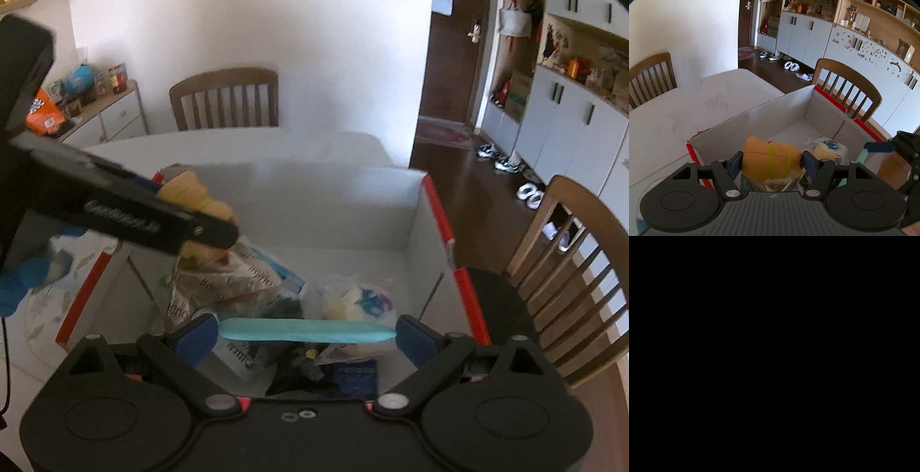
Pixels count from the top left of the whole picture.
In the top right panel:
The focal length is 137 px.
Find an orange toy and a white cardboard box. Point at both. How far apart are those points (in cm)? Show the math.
Orange toy: at (770, 160), depth ≈ 11.9 cm
White cardboard box: at (784, 108), depth ≈ 27.8 cm
Gap across the image ≈ 6.4 cm
Depth gap = 27.8 - 11.9 = 15.9 cm
Distance = √(gap across the image² + depth gap²) = √(6.4² + 15.9²) = 17.1 cm
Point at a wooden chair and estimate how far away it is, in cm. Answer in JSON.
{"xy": [853, 76], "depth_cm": 65.6}
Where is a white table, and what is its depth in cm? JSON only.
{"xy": [683, 112], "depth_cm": 33.3}
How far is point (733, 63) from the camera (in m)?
1.189
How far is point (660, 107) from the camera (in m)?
0.332
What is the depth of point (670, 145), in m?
0.259
